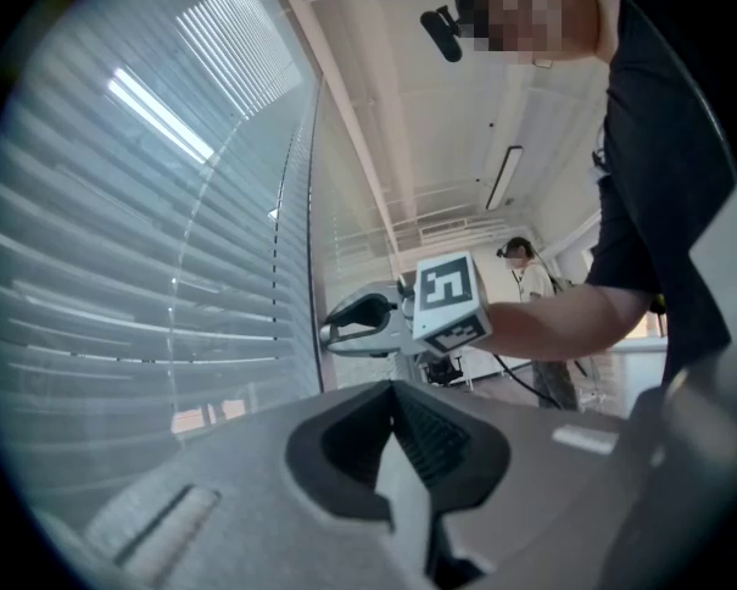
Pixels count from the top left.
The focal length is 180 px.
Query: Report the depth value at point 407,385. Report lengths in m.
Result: 0.093 m
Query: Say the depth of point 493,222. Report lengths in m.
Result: 2.983 m
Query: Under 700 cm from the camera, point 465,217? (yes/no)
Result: yes
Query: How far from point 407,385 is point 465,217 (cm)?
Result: 396.7 cm
